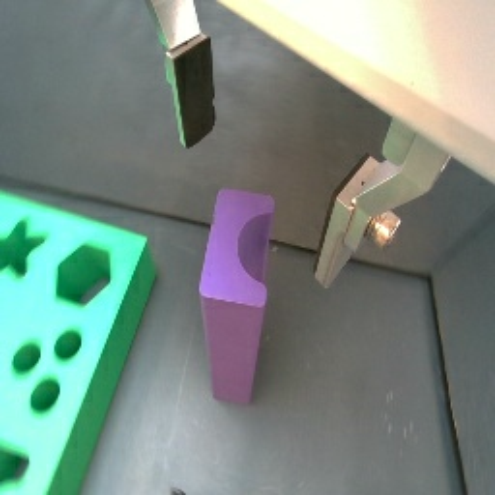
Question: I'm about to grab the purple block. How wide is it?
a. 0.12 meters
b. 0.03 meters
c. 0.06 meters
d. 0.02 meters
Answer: b

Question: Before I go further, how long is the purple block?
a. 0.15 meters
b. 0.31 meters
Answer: a

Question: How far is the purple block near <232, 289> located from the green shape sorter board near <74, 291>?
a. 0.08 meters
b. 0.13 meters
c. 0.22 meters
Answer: c

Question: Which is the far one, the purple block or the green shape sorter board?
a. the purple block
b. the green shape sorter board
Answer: b

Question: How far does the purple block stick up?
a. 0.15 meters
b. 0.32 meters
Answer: a

